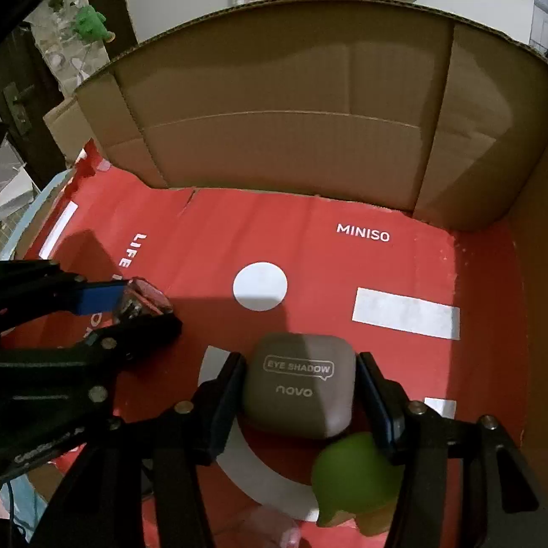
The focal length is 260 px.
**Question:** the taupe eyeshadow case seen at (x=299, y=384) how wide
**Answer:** 1.8 inches

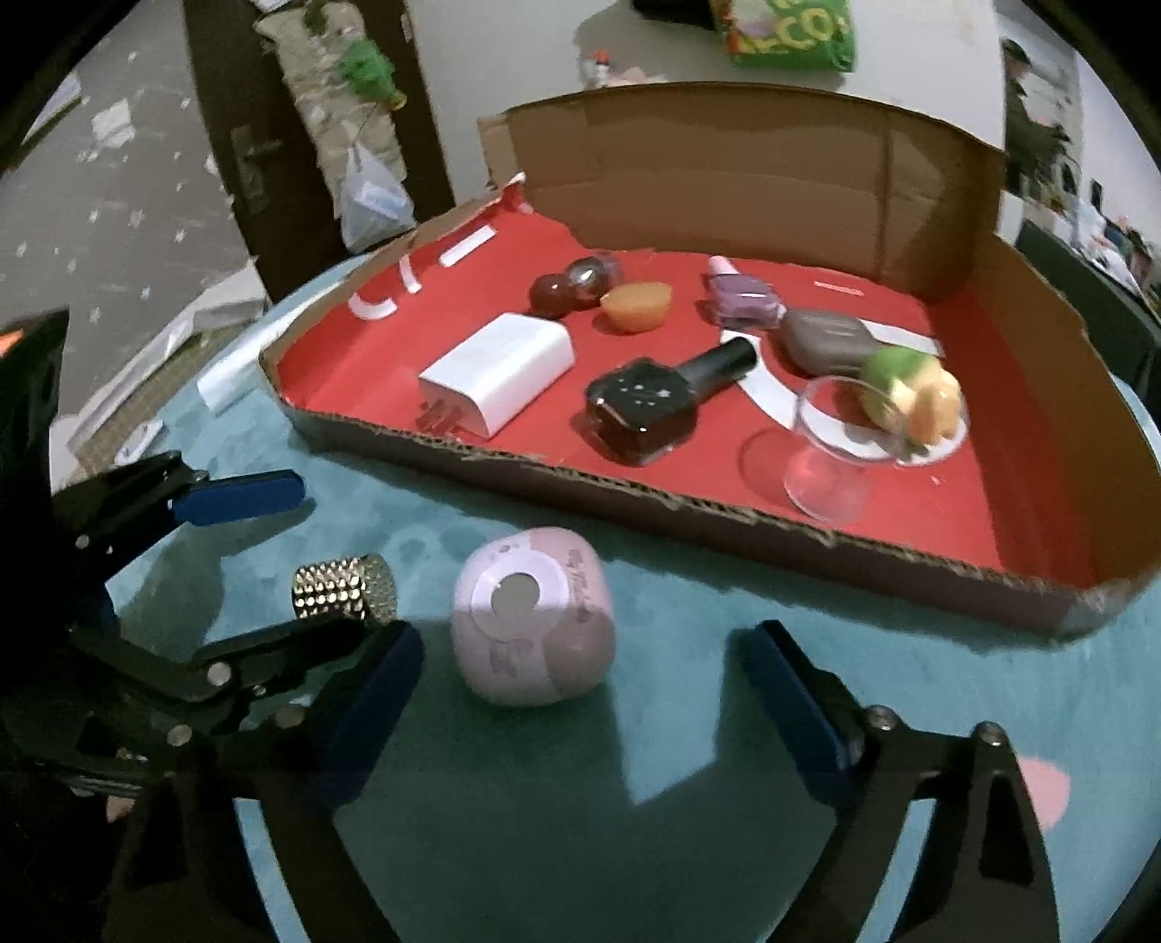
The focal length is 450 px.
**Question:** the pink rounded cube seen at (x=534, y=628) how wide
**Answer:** 1.7 inches

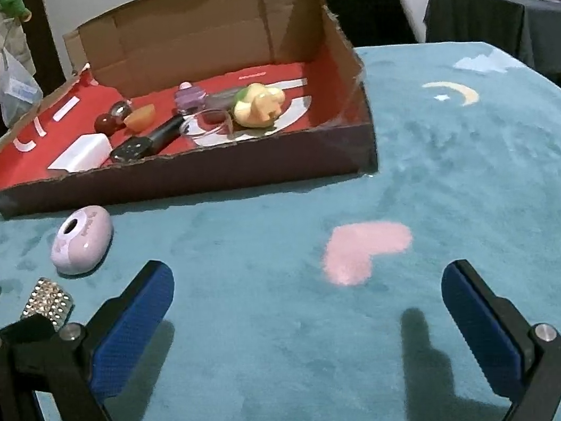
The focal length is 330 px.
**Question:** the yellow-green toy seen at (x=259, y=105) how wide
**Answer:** 1.5 inches

